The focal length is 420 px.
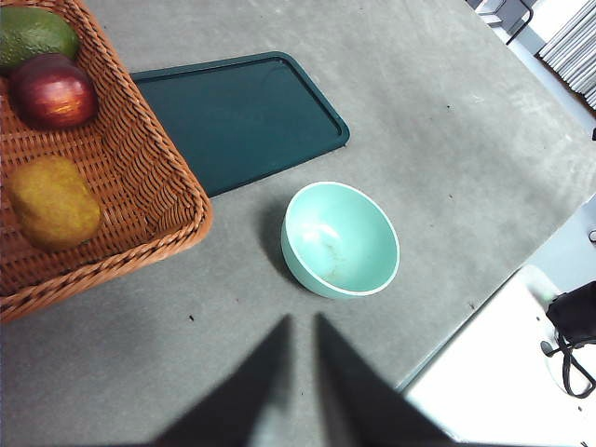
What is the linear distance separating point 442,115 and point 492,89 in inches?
7.64

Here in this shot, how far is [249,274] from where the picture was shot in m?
0.396

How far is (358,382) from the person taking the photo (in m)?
0.083

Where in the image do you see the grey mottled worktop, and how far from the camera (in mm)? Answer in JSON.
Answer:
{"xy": [447, 122], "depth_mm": 675}

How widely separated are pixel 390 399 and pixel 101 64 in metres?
0.400

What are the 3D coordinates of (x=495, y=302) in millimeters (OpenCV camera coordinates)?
(229, 94, 511)

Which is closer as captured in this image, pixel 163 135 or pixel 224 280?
pixel 163 135

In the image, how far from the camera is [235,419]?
73mm

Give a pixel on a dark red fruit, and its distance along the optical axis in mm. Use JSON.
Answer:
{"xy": [51, 90], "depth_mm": 336}

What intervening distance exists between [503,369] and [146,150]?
426mm

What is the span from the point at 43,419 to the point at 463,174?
1.858ft

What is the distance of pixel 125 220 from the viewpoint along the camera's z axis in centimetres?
36.3

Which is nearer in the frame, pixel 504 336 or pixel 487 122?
pixel 504 336

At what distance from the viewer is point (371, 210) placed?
1.427 ft

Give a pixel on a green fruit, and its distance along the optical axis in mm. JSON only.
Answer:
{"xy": [33, 32], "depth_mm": 355}

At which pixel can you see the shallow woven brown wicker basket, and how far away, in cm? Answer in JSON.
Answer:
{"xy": [141, 178], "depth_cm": 36.6}

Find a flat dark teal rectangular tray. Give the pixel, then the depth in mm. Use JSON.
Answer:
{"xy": [237, 115], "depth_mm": 488}

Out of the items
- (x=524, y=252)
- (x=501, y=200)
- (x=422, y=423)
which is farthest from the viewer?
(x=501, y=200)

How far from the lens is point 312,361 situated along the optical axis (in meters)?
0.378

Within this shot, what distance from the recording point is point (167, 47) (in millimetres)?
501

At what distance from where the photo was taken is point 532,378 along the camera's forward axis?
473 millimetres

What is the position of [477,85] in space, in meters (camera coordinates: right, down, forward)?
(0.316, -0.256, 0.782)
